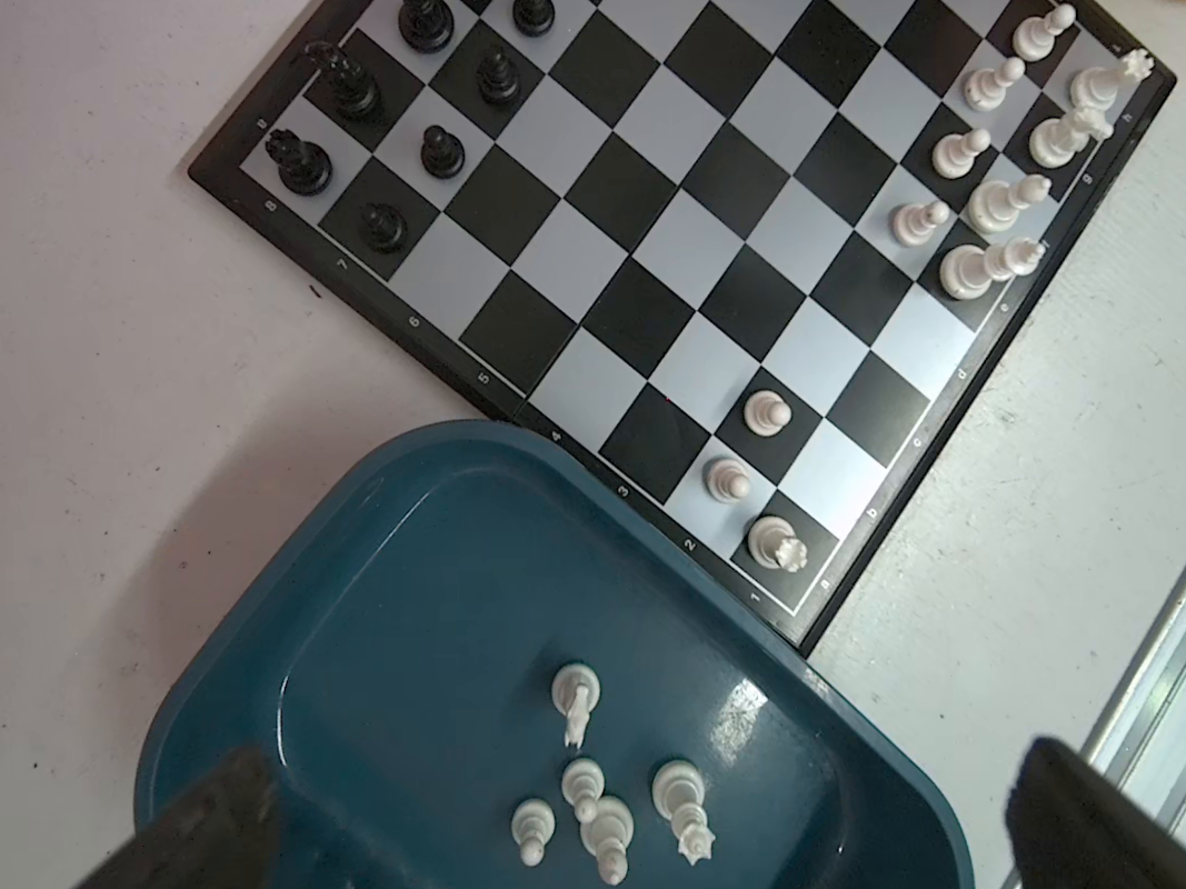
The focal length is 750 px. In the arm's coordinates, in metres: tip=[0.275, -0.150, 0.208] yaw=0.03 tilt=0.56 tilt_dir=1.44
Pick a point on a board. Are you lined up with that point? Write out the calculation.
Board: pixel (720, 176)
Spot straight below the gripper: (578, 556)
Gap right in the image ≈ 0.055 m
Gap up in the image ≈ 0.137 m
Image right, in the arm's axes = (cos(yaw), sin(yaw)) = (cos(0.03), sin(0.03)) = (1.000, 0.030)
Image up, in the arm's axes = (-sin(yaw), cos(yaw)) = (-0.030, 1.000)
Move = gap right · image right + gap up · image up = 0.055 · (1.000, 0.030) + 0.137 · (-0.030, 1.000) = (0.051, 0.139) m
Goal = tip + move = (0.275, -0.150) + (0.051, 0.139) = (0.326, -0.011) m
Distance to move = √(0.051² + 0.139²) = 0.148 m
Lined up (within 0.02 m)? 0.148 ≥ 0.02, so no
